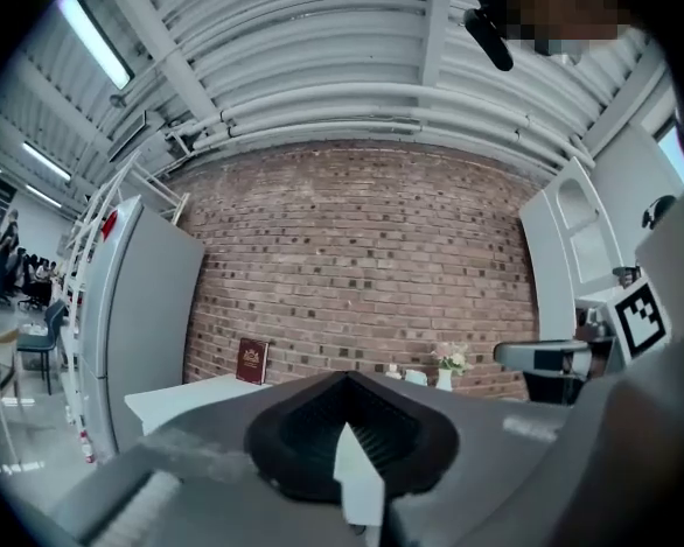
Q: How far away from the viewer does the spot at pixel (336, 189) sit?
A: 108.6 centimetres.
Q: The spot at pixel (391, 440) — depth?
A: 6.0 centimetres.
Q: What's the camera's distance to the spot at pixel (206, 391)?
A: 52.5 centimetres.
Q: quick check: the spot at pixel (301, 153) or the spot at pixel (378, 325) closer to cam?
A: The spot at pixel (378, 325).
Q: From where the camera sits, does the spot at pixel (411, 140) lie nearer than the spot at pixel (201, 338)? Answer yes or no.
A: No.
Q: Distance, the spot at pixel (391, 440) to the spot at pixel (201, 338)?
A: 128.1 centimetres.
